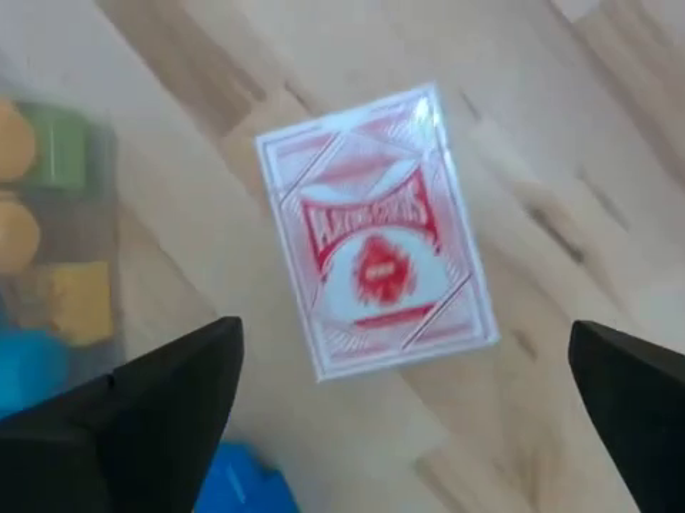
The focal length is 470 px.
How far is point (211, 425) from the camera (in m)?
0.090
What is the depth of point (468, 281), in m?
0.178
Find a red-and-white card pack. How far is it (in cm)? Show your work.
Location: (363, 191)
Edge pixels: (344, 111), (408, 361)
Span in the image = √((408 - 344)² + (361 - 111)²) = 258 px
Actual span ≈ 10.1 cm
Depth = focal length × actual span / span in the image = 470 × 10.1 / 258 = 18.4 cm
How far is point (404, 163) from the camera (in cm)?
17.8
